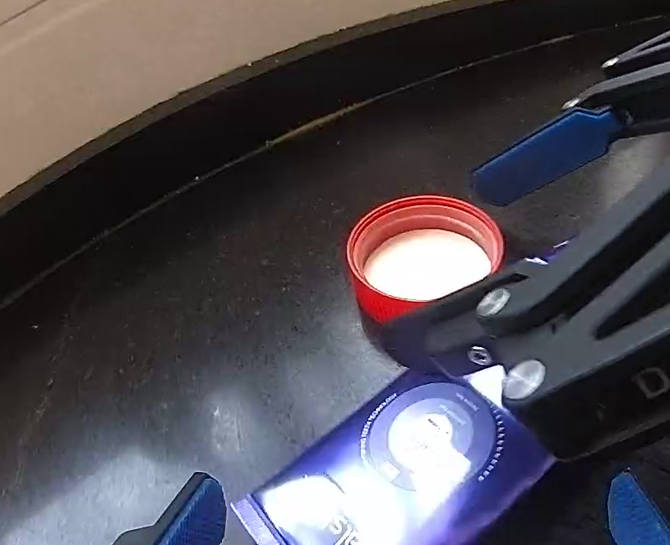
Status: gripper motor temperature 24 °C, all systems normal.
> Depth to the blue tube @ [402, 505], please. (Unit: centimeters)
approx. 11.4cm
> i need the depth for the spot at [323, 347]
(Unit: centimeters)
approx. 16.3cm
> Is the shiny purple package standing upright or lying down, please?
Lying down
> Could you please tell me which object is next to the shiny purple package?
A round red cap
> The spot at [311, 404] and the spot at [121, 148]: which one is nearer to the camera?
the spot at [311, 404]
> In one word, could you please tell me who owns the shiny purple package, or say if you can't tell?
Unknown
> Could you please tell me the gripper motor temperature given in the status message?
The gripper motor temperature is 24 °C.
